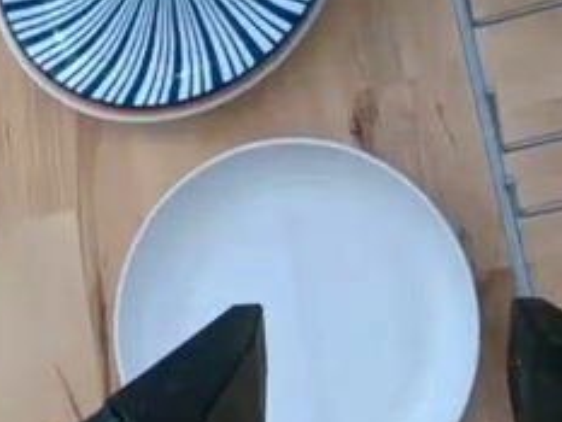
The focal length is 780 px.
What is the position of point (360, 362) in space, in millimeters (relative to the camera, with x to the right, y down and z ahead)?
(43, 81, 416)

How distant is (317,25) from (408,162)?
99 mm

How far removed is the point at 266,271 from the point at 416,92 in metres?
0.13

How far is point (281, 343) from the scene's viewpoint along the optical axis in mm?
431

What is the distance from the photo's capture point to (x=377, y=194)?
0.41 m

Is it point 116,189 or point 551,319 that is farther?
point 116,189

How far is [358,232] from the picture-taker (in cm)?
42.4

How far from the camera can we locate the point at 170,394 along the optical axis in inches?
3.05

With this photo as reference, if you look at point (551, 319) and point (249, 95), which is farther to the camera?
point (249, 95)

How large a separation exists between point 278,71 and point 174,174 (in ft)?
0.28

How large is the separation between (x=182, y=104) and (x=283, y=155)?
0.06 m

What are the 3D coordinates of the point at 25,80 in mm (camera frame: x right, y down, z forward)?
(-163, -83, 508)

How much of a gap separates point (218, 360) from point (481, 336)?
34.2 centimetres

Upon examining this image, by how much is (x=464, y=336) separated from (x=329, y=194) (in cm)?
10.6

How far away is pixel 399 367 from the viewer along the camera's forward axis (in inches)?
16.09

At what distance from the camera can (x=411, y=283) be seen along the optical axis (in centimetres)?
41.1

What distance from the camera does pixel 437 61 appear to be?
43.3cm

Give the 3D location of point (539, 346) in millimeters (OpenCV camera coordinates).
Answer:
(30, 16, 90)

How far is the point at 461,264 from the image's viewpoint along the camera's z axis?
38.3 cm

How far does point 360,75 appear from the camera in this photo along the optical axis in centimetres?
44.5
